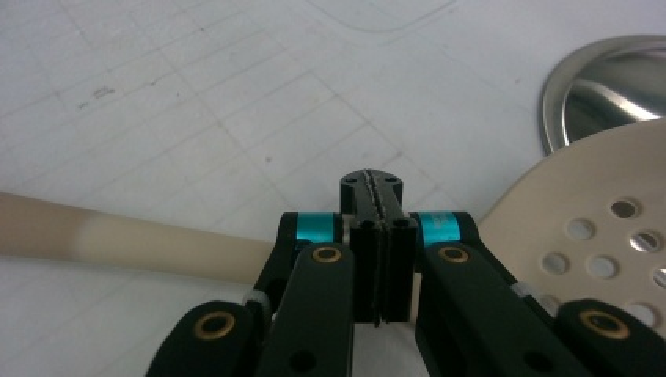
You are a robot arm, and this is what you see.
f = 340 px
Could you estimate how far the surface at <297, 204> is from the camera? Answer: 0.122m
is the surface at <151, 168> behind the surface at <264, 292> depth-wise Answer: yep
Which of the surface at <603, 175> or the surface at <445, 88> is the shorter distance from the camera? Answer: the surface at <603, 175>
Next, the distance between the surface at <151, 168> and the surface at <445, 88>. Answer: 0.126m
